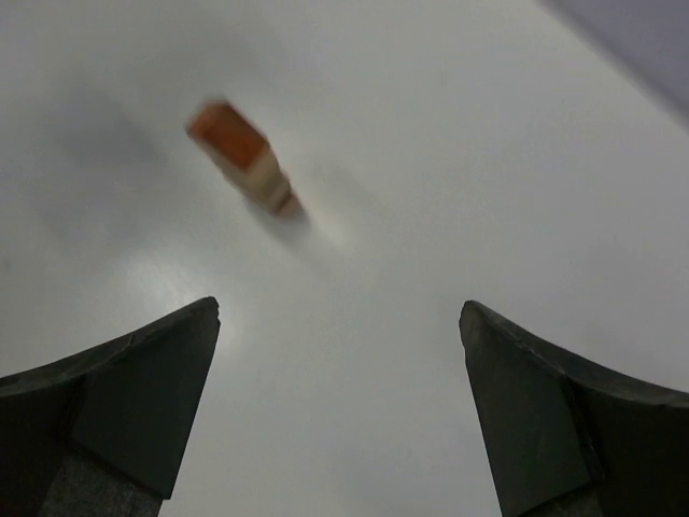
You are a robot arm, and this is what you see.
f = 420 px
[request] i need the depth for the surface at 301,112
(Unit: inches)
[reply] 17.0
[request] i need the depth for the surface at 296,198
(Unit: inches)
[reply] 16.7
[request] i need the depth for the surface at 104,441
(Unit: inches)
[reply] 3.3
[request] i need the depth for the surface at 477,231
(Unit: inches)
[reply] 16.2
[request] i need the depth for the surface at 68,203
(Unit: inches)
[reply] 17.2
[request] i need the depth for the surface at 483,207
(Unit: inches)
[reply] 16.3
